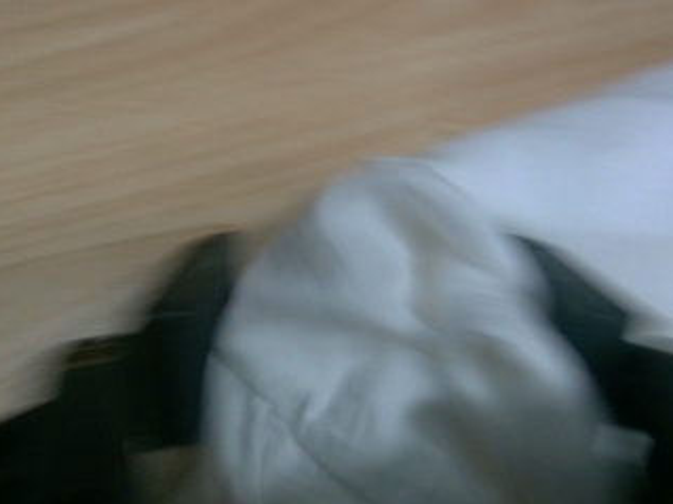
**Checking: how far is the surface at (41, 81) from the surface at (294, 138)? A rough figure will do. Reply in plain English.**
0.07 meters

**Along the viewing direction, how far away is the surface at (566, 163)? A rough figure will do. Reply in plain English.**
I'd estimate 0.14 meters.

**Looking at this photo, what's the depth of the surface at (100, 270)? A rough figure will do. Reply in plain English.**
About 0.11 meters.

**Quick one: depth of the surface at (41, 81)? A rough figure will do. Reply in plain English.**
Looks like 0.13 meters.

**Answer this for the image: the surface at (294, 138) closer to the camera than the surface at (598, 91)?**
yes

